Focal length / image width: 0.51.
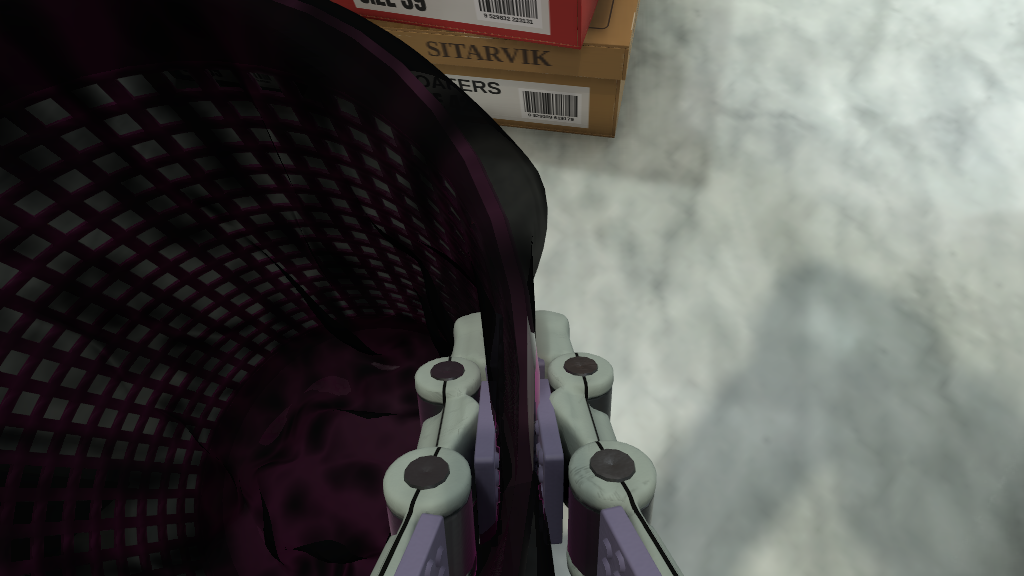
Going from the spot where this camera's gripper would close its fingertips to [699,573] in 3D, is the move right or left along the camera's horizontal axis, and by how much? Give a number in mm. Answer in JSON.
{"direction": "right", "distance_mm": 129}

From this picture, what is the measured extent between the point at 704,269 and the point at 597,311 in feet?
0.328

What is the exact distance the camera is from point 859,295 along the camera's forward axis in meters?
0.434

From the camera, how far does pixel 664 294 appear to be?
452mm

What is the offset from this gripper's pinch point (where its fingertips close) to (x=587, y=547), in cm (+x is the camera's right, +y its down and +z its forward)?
(1.2, 2.1, -4.7)

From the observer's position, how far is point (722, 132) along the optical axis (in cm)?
51.4

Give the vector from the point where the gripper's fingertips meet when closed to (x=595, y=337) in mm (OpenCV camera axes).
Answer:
(69, 18, 305)

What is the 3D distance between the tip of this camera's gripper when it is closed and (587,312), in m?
0.321

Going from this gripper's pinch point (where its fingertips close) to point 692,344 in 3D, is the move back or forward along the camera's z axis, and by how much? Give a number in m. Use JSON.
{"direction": "forward", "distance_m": 0.294}

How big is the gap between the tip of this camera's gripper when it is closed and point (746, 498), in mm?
322

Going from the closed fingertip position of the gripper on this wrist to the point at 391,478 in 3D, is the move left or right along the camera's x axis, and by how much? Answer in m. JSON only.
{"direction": "left", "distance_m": 0.021}

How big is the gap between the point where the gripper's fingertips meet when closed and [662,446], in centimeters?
30.3

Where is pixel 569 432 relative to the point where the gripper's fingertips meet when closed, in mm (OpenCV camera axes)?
(11, 4, -34)

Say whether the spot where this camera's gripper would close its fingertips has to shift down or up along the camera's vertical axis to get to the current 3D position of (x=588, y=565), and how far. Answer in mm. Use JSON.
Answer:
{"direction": "down", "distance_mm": 25}

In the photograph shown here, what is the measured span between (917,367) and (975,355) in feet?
0.147

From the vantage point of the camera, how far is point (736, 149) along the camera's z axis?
504 millimetres

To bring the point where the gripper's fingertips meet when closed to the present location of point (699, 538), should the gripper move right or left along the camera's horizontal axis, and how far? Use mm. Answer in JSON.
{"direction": "right", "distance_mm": 132}

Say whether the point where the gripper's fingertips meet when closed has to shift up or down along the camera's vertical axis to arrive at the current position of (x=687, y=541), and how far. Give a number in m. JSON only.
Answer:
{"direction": "down", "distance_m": 0.155}

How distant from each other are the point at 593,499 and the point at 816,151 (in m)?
0.516

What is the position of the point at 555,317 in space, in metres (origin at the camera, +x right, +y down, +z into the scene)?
(0.012, 0.008, 0.144)
